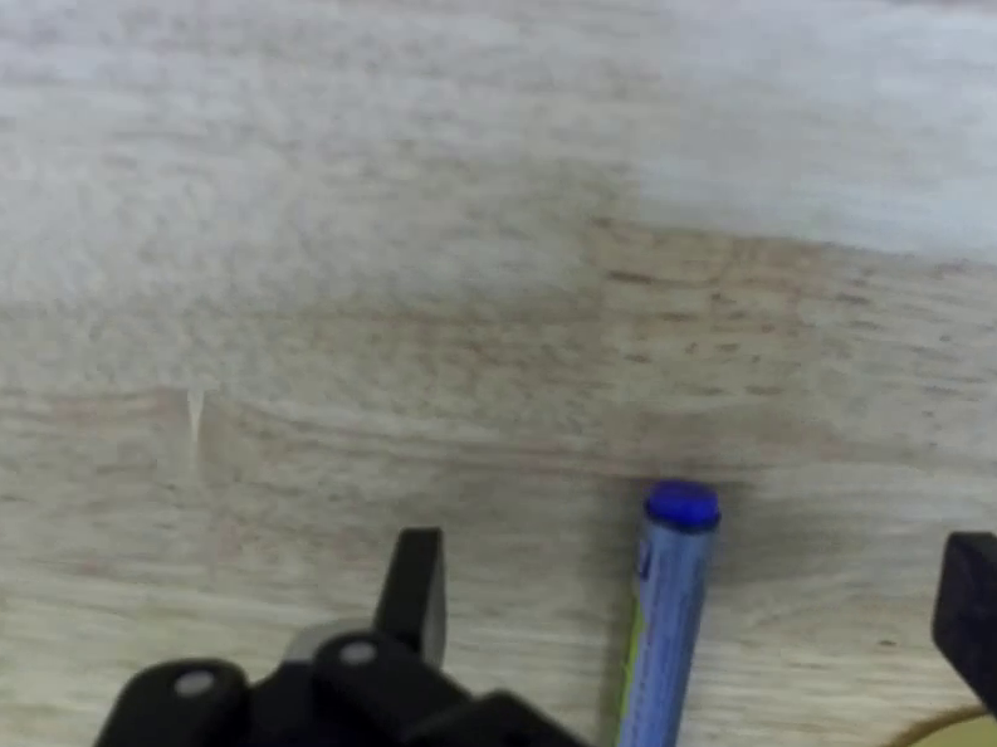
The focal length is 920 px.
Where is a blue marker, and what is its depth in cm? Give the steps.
Position in the image: (684, 506)
Endpoints: (633, 624), (697, 632)
Span in pixels = √((697 − 633)² + (632 − 624)²) = 64 px
Physical span ≈ 1.7 cm
Depth = focal length × physical span ÷ span in pixels = 920 × 1.7 ÷ 64 = 24.4 cm
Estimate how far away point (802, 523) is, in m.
0.239
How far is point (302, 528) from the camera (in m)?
0.240
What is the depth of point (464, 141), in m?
0.207
